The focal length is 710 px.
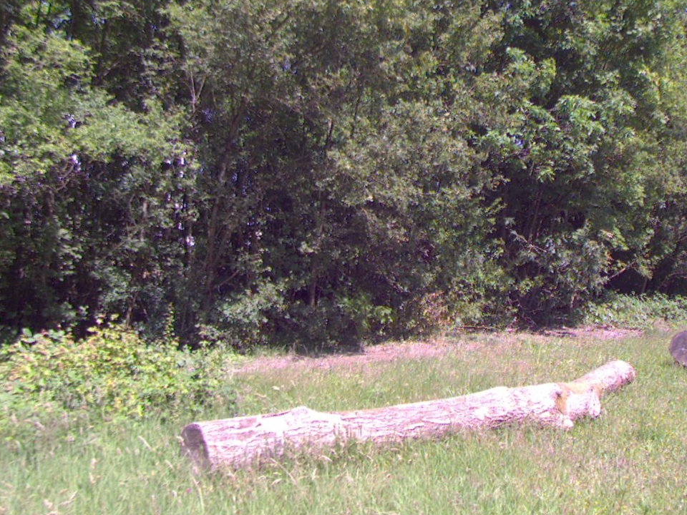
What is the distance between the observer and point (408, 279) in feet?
40.1

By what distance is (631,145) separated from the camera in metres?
15.0

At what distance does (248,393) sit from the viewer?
6.67 meters

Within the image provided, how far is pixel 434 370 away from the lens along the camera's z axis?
8727 mm

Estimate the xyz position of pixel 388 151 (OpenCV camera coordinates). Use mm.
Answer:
(628, -1428, 9980)

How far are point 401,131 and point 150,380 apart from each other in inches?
201

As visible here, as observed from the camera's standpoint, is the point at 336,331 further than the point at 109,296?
Yes

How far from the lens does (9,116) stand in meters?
9.19

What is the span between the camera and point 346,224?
10.7 meters

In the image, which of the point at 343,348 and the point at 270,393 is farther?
the point at 343,348

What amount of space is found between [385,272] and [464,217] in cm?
415

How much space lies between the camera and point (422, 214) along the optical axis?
14330mm

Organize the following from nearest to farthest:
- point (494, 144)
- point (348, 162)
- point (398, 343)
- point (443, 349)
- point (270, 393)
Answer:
point (270, 393) < point (348, 162) < point (443, 349) < point (398, 343) < point (494, 144)

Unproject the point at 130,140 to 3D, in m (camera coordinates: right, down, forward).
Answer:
(-2.70, -1.42, 9.11)

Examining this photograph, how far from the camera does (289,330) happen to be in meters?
13.5

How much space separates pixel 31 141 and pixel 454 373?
20.0ft

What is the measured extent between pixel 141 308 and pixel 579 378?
788 centimetres

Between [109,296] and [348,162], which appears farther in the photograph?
[109,296]

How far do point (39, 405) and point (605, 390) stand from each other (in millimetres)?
5638

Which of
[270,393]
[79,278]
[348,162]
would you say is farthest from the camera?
[79,278]

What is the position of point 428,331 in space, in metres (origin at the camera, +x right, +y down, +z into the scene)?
(1.62, 1.36, 13.51)

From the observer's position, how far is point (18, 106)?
8929mm

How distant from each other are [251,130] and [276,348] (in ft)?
11.5
